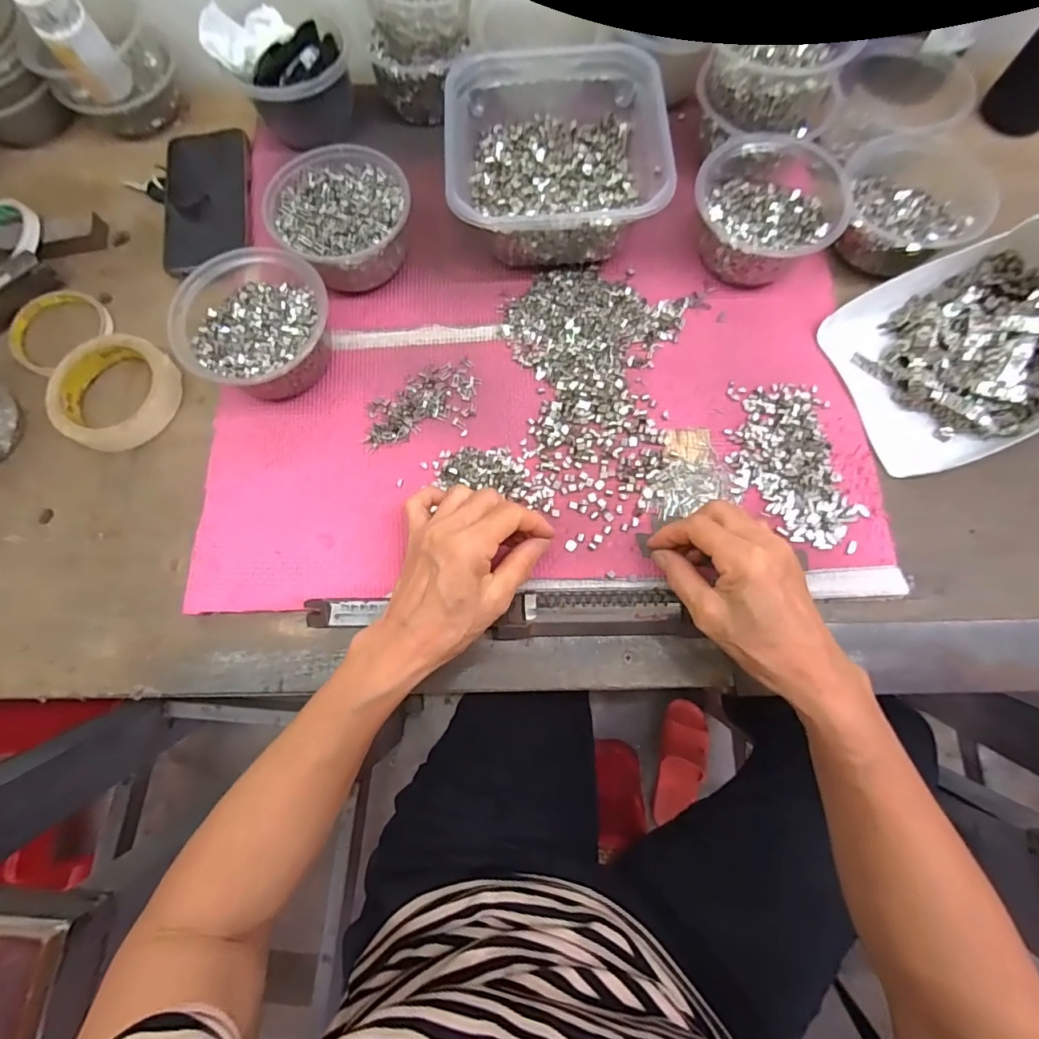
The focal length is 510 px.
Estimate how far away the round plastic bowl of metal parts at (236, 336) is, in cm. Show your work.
Edge pixels: (167, 324), (328, 324)
Real size ≈ 13.0 cm
Apparent size = 328 - 167 = 161 px
Distance from the camera = focal length * real size / apparent size = 510 * 13.0 / 161 = 41.2 cm
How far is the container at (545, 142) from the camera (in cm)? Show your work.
Edge pixels: (443, 152), (674, 152)
Real size ≈ 19.7 cm
Apparent size = 674 - 443 = 231 px
Distance from the camera = focal length * real size / apparent size = 510 * 19.7 / 231 = 43.5 cm
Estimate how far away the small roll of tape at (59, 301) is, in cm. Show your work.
Edge pixels: (13, 357), (98, 300)
Real size ≈ 9.2 cm
Apparent size = sqrt((98 - 13)^2 + (357 - 300)^2) = 102 px
Distance from the camera = focal length * real size / apparent size = 510 * 9.2 / 102 = 46.0 cm
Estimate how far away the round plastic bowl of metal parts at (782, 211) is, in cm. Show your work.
Edge pixels: (696, 210), (852, 210)
Real size ≈ 13.0 cm
Apparent size = 852 - 696 = 156 px
Distance from the camera = focal length * real size / apparent size = 510 * 13.0 / 156 = 42.5 cm
